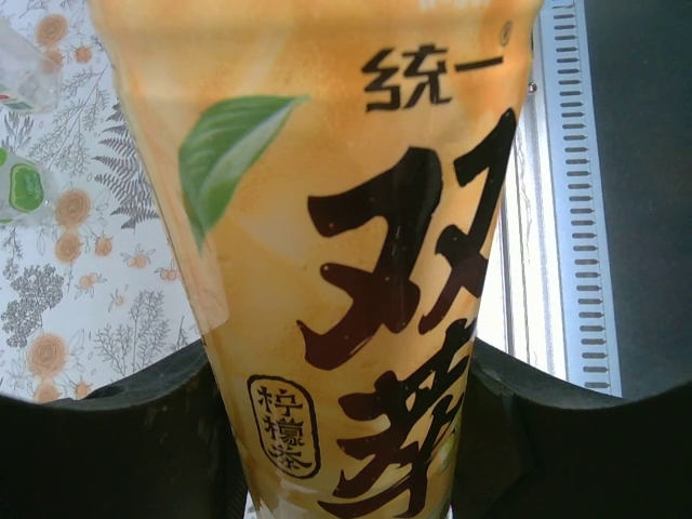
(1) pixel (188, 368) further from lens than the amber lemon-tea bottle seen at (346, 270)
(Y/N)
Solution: Y
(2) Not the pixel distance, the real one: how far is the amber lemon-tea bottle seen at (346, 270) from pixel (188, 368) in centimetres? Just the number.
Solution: 5.0
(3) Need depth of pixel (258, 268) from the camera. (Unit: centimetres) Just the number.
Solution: 5.3
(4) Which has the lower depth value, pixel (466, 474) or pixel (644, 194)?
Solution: pixel (466, 474)
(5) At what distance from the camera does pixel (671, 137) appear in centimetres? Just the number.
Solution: 36.1
